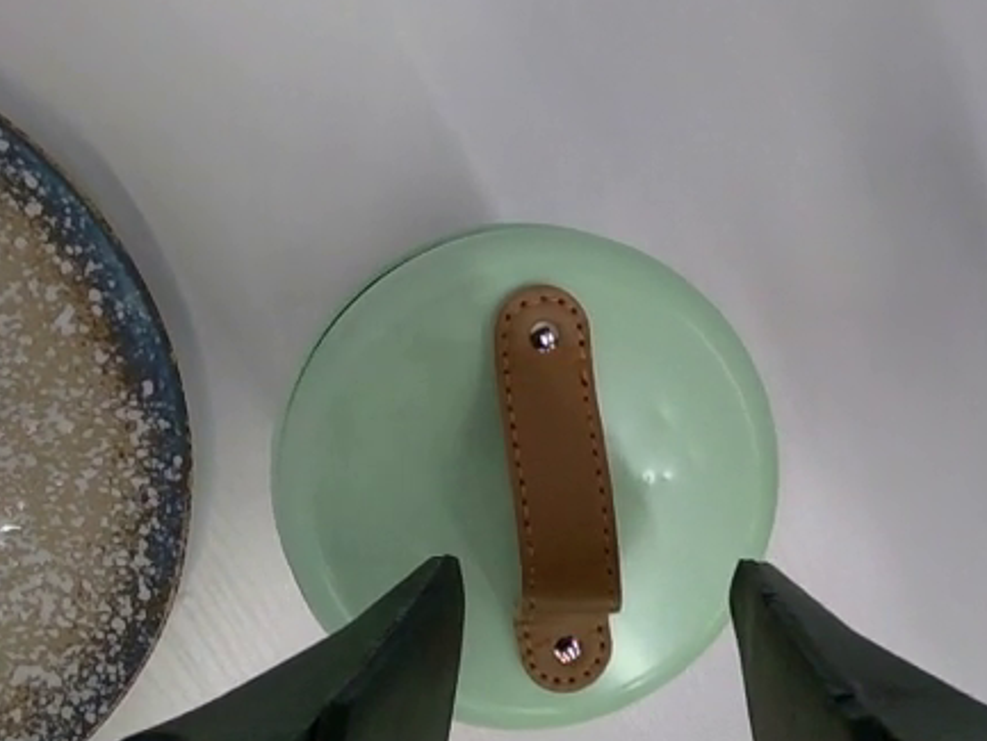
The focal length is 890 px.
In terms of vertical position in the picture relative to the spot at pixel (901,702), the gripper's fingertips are further up.
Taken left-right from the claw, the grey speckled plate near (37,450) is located 7.5 inches to the left.
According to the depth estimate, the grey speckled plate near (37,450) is 11.5 inches from the camera.
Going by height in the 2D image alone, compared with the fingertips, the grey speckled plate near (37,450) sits higher.
